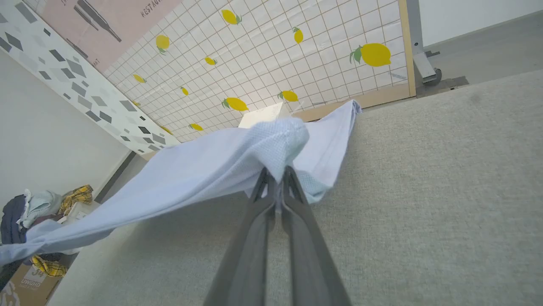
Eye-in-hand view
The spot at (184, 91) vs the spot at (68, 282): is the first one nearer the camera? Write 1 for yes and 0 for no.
0

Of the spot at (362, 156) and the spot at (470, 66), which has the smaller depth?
the spot at (362, 156)

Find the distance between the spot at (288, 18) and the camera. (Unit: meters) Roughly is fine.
0.65 meters

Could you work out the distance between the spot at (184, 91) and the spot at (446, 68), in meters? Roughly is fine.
1.08 meters

